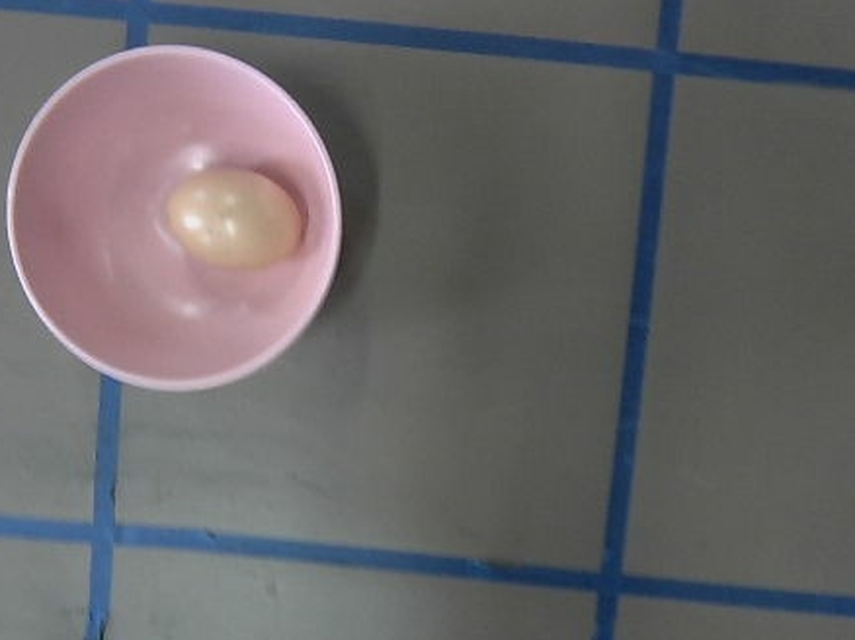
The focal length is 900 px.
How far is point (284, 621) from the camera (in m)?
0.429
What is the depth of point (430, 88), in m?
0.411
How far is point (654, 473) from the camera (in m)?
0.421
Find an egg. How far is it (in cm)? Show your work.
Position in the image: (233, 215)
Edge pixels: (166, 218), (303, 218)
Apparent size = 303 - 166 = 137 px
Real size ≈ 5.9 cm
Depth = focal length * real size / apparent size = 900 * 5.9 / 137 = 38.8 cm
